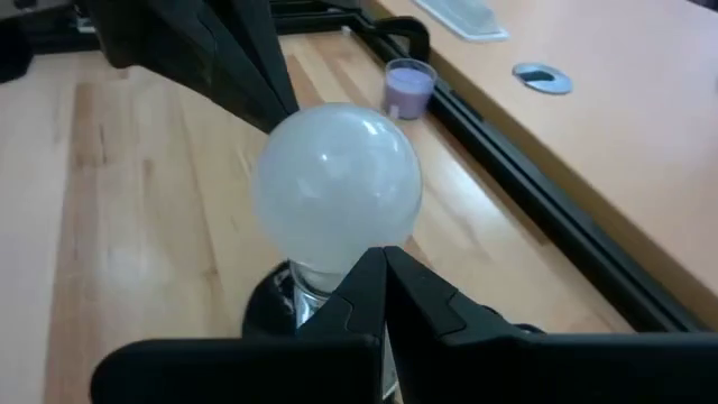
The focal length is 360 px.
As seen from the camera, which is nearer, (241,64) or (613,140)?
(241,64)

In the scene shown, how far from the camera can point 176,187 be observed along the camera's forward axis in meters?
0.284

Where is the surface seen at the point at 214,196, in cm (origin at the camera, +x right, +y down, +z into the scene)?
(-11.1, -0.5, 28.1)

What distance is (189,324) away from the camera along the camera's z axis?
0.698 feet

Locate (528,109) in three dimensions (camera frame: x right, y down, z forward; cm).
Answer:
(18.4, -10.2, 39.6)

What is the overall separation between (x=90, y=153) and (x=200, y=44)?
0.240 m

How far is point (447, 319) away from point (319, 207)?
0.060m

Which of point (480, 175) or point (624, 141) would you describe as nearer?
point (480, 175)

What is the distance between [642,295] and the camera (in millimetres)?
239

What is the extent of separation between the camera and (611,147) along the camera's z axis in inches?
14.39

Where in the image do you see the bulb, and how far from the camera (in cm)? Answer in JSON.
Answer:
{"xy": [336, 192], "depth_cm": 11.3}

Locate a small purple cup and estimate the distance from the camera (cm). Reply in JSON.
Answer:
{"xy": [410, 83], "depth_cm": 36.2}

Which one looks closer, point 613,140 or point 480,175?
point 480,175

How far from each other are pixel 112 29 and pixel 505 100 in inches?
14.60

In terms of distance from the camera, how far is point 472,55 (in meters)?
0.471

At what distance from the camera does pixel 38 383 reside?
185mm

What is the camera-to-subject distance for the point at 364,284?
7.9 cm

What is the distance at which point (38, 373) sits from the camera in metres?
0.188

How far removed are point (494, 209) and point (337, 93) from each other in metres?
0.210
